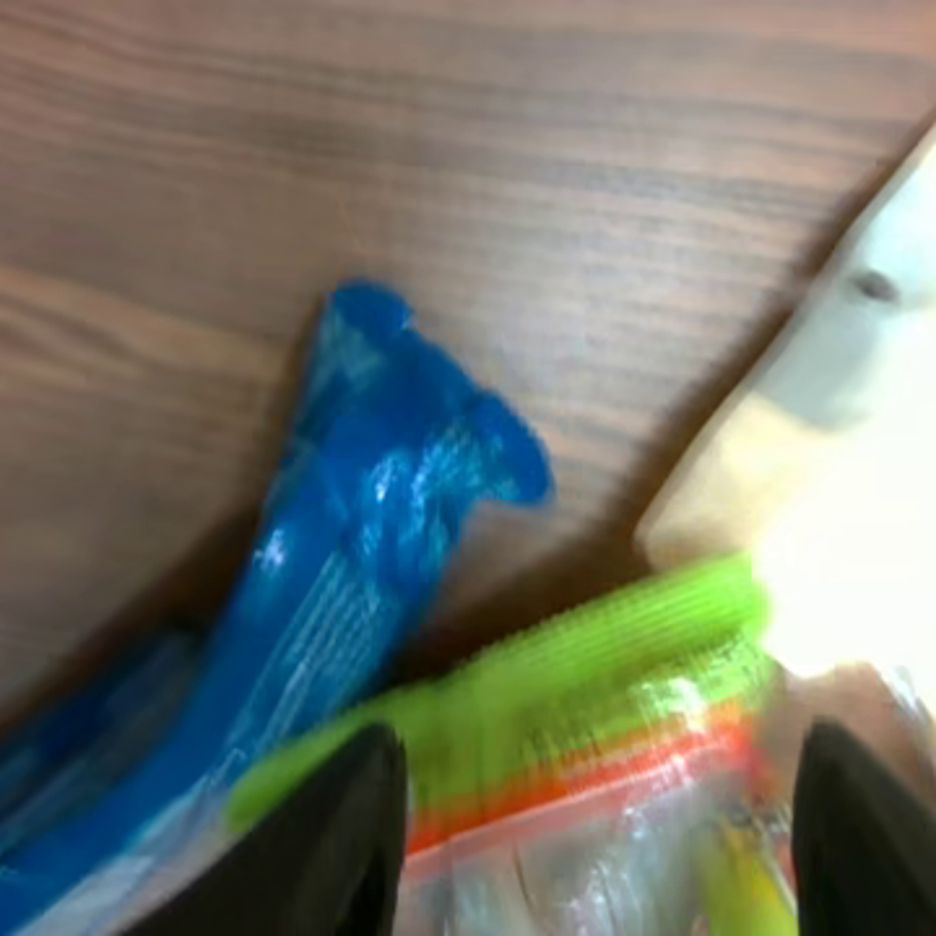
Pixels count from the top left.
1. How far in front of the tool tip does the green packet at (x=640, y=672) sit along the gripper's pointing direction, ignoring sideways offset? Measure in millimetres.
60 mm
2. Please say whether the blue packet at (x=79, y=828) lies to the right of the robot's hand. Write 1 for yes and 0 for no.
0
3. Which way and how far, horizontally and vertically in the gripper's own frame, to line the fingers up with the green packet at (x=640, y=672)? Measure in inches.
0.4 in to the right, then 1.4 in down
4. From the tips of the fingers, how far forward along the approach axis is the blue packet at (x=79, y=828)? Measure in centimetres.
3.8 cm
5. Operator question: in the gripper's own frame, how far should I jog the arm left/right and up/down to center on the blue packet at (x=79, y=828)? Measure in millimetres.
93 mm to the left, then 54 mm down
